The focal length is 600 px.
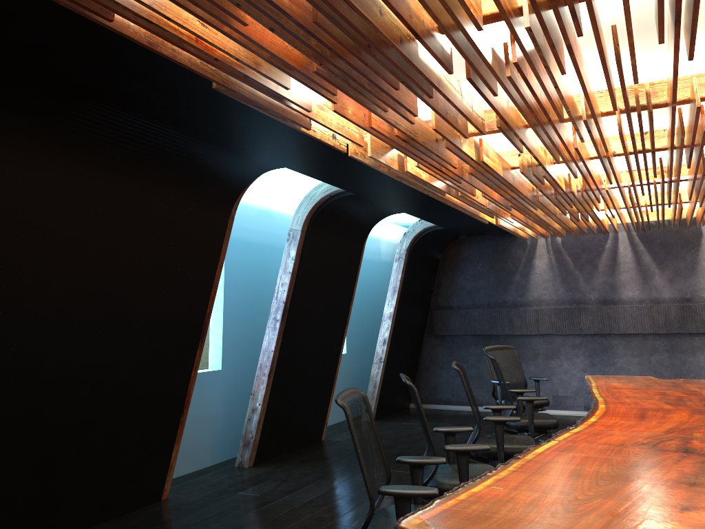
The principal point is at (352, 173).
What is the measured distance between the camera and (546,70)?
3277 millimetres

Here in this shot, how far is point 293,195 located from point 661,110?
5296 millimetres

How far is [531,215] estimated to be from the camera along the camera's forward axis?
8.10 meters

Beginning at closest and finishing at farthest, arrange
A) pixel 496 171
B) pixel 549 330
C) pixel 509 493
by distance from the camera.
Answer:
pixel 509 493, pixel 496 171, pixel 549 330

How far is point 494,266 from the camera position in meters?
11.0

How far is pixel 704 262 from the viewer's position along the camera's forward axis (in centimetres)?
949

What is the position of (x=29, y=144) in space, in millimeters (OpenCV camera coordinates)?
(-2140, -196, 3998)

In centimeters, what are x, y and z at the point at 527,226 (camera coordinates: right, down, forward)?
(264, 80, 915)

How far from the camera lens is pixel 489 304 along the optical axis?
1086 cm

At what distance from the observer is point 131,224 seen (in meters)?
4.88

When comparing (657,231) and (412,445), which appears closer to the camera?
(412,445)

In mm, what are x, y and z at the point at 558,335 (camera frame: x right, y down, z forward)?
(3497, 2745, 10241)

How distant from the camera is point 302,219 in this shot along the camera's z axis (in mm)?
7166

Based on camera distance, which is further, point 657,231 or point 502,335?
point 502,335

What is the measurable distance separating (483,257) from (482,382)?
2.20 meters

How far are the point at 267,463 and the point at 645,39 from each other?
19.5 ft

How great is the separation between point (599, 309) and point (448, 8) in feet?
28.9

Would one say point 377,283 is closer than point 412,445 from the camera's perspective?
No

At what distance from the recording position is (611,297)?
999cm

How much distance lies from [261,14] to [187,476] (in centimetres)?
571

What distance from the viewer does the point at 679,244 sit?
382 inches

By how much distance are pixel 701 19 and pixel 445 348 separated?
8.16 meters

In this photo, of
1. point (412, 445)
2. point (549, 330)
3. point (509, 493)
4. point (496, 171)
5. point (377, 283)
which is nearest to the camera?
point (509, 493)
